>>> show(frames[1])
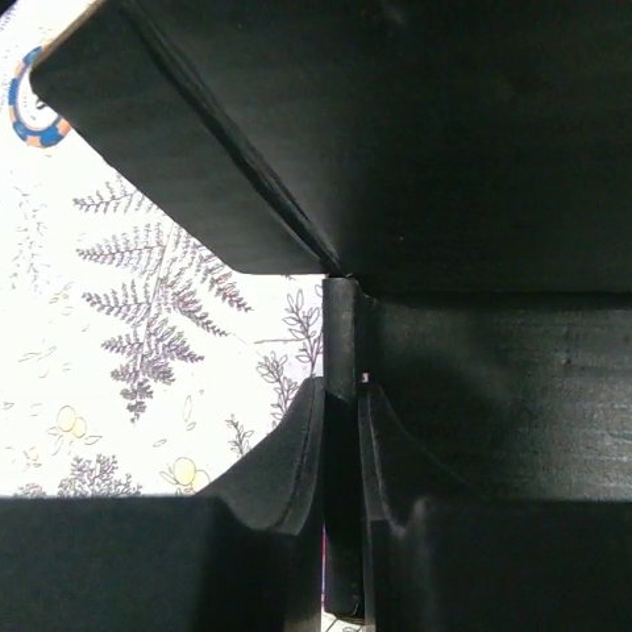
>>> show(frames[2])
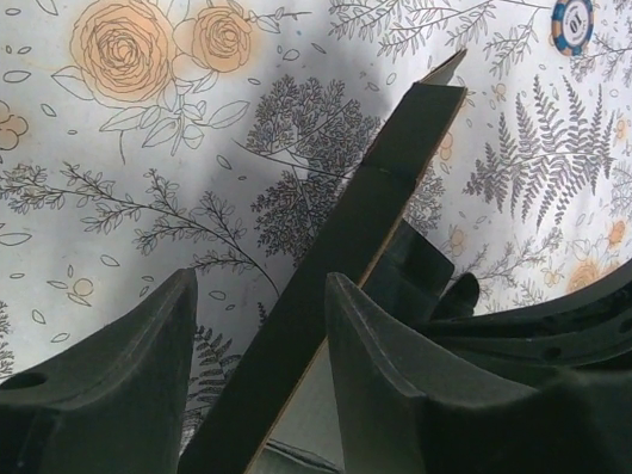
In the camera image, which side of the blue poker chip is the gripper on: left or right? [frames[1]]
right
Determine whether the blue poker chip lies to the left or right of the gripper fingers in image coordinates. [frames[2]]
right
